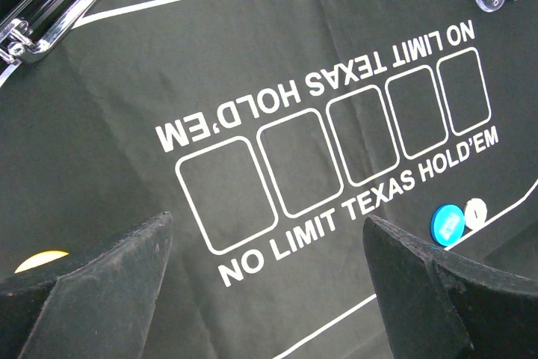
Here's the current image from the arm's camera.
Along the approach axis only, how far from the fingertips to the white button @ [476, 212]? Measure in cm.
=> about 14.9 centimeters
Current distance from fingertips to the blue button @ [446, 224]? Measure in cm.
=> about 31.8 centimeters
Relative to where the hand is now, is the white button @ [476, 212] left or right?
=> right
